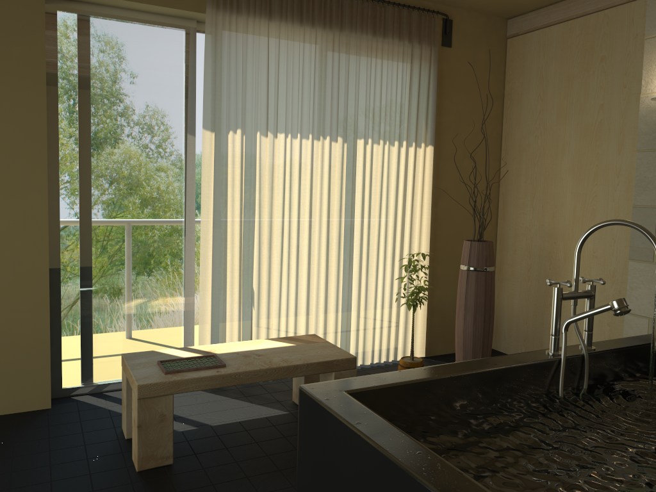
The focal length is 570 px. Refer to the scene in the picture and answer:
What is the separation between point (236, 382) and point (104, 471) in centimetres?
68

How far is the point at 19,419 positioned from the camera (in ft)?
10.0

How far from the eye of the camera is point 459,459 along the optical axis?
1.38 m

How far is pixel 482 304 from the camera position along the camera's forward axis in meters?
3.58

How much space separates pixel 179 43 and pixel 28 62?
89cm

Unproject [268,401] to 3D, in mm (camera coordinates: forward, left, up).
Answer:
(3415, 356, -986)

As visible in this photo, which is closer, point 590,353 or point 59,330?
point 590,353

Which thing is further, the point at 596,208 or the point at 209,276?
the point at 596,208

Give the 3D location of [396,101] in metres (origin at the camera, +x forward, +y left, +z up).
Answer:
(4.06, -0.49, 0.97)

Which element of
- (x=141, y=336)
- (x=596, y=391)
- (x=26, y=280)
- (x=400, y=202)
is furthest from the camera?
(x=400, y=202)

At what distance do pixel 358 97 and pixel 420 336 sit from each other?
1.84m

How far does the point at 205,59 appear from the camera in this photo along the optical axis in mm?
3412

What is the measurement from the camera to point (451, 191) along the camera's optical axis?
14.4ft

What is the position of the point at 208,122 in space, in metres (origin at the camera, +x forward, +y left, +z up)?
(3.45, 0.73, 0.70)

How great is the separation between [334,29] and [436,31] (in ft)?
2.79

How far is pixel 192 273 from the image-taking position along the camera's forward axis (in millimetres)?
3690

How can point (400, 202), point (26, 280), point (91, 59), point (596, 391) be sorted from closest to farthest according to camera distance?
1. point (596, 391)
2. point (26, 280)
3. point (91, 59)
4. point (400, 202)

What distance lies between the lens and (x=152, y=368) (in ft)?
8.97

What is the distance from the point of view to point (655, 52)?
10.2 ft

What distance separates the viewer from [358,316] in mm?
4057

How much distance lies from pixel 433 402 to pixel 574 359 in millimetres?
585

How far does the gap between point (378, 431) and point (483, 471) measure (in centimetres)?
28

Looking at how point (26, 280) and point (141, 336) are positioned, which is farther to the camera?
point (141, 336)
